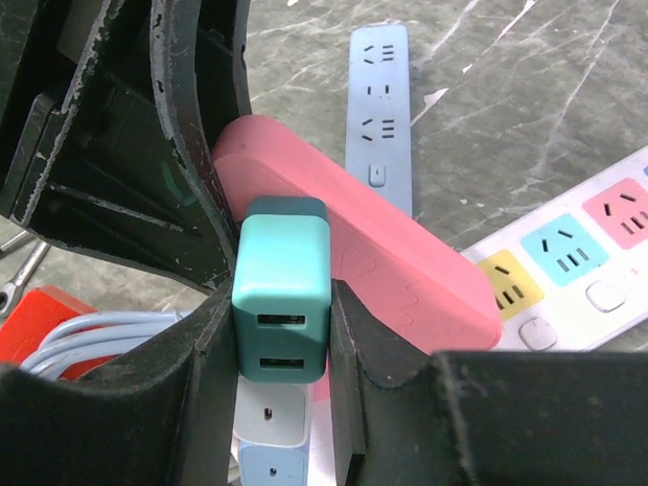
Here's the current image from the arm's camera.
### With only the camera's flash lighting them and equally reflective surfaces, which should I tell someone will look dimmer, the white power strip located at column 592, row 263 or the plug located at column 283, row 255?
the white power strip

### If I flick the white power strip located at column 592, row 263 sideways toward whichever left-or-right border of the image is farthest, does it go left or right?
left

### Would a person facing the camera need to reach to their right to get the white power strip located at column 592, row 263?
no

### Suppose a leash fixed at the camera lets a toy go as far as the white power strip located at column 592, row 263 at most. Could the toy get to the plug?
yes

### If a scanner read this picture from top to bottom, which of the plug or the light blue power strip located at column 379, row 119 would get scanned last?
the plug

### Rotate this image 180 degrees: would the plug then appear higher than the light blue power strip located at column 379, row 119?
yes

